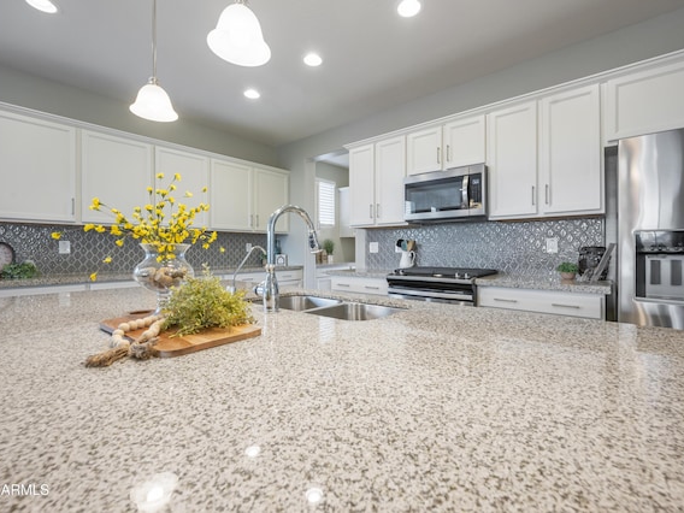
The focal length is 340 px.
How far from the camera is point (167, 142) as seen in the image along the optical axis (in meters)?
3.67

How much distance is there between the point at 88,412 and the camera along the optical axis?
1.79ft

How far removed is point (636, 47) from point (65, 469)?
3.55 metres

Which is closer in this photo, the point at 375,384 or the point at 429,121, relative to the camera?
the point at 375,384

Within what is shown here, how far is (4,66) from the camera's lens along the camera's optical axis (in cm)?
292

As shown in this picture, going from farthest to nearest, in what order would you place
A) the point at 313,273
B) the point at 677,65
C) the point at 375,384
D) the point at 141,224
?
the point at 313,273 → the point at 677,65 → the point at 141,224 → the point at 375,384

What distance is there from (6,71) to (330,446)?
4.18 m

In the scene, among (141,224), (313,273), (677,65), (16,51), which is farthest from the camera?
(313,273)

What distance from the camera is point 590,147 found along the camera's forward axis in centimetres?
233

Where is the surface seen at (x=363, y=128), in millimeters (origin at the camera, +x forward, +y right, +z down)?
(4049, 259, -1540)

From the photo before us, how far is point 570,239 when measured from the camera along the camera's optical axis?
8.85 feet

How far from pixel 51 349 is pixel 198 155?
3461 mm

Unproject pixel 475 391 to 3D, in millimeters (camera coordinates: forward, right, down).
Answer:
(594, 236, 240)

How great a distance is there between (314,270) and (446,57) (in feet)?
9.66

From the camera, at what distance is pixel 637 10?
2.20 m

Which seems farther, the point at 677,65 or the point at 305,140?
the point at 305,140

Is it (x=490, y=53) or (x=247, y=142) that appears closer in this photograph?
(x=490, y=53)

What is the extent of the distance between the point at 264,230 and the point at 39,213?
7.55ft

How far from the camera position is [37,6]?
7.21 feet

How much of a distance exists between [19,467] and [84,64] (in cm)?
357

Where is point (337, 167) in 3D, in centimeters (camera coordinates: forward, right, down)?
(616, -7, -162)

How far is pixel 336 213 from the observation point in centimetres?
609

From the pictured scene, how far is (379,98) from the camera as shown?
11.6 ft
